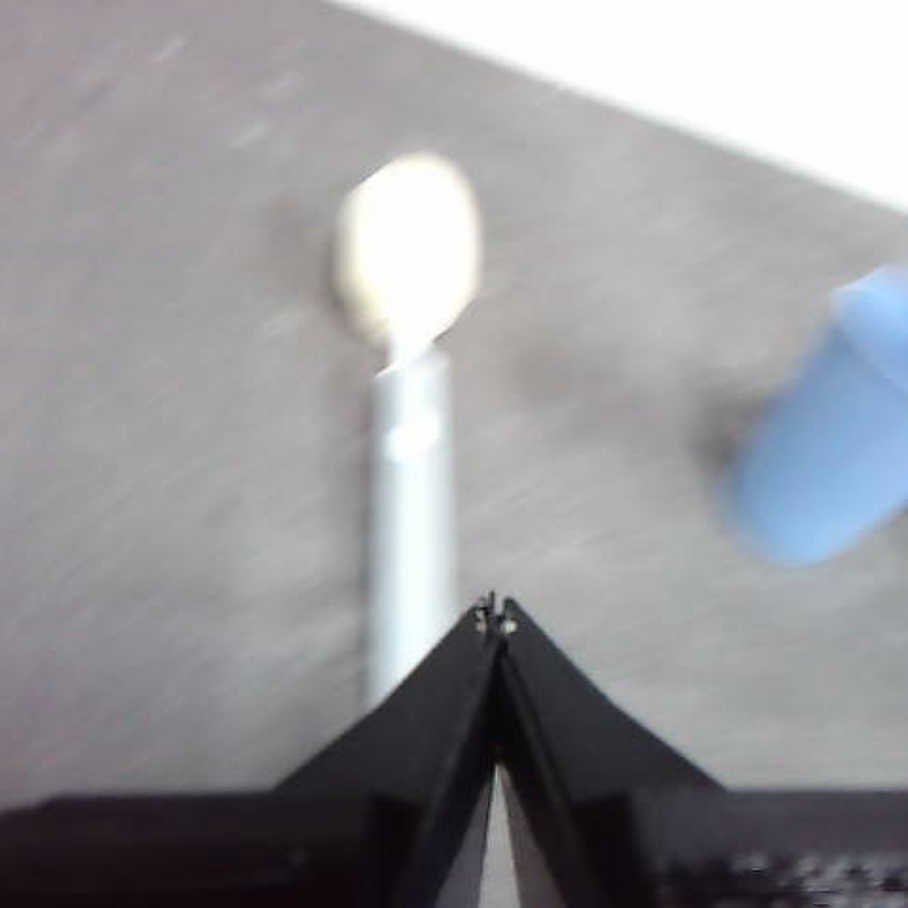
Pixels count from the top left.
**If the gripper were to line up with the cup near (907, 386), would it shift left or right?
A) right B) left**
A

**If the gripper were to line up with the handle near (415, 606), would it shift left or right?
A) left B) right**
A

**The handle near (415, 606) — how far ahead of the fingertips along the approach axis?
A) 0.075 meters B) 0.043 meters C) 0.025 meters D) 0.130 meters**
D

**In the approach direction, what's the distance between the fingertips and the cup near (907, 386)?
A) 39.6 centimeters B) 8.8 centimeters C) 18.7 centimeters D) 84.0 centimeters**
C

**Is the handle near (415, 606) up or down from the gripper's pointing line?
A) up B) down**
B

